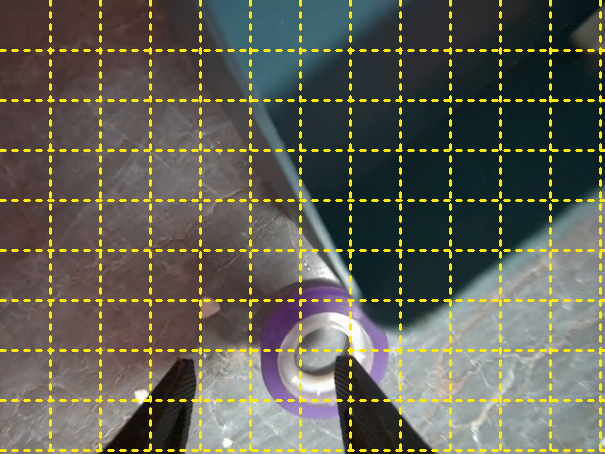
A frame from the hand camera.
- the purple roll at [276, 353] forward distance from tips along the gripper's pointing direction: 0.3 inches.
